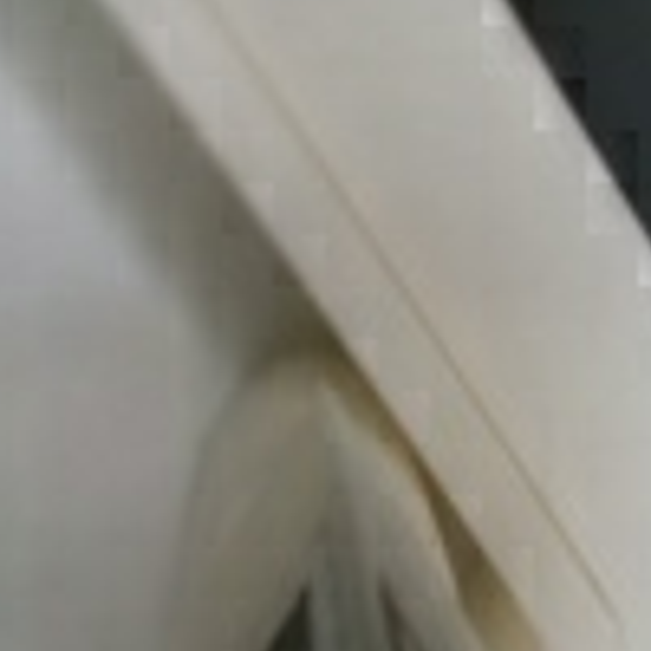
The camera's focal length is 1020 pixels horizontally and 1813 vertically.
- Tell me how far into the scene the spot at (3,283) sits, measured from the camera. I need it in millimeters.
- 133 mm.
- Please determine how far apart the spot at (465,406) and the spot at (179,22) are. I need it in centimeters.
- 3.8 cm.
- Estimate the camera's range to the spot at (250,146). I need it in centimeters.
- 10.8 cm.
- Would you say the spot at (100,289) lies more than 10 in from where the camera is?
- No.
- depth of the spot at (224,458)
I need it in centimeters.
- 12.8 cm.
